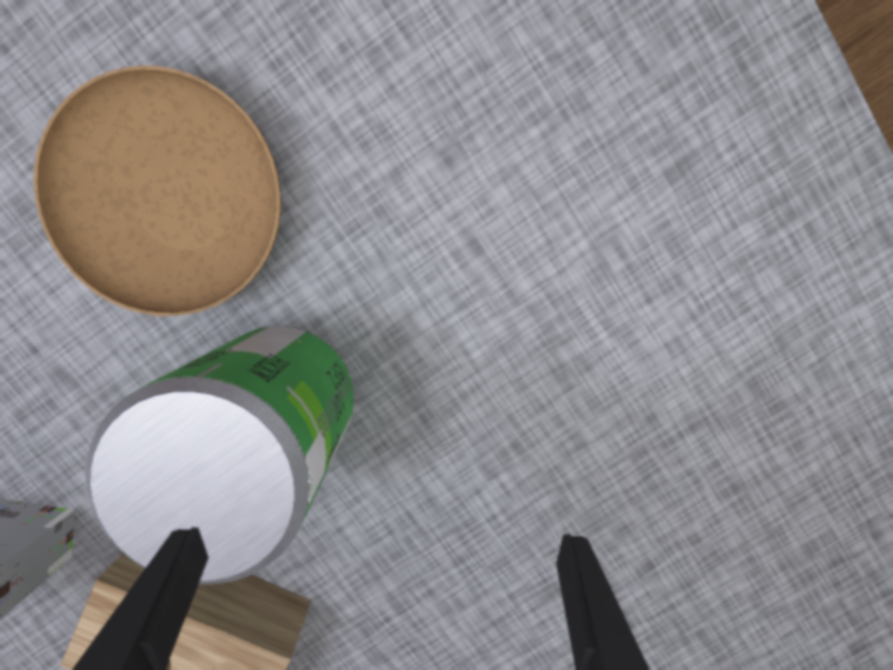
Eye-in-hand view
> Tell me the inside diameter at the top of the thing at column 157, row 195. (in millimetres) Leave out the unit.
104
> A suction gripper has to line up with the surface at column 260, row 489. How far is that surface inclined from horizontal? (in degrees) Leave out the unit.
0
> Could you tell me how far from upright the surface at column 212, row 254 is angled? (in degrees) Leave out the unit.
68
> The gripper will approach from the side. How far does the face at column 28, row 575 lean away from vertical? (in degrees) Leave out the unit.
0
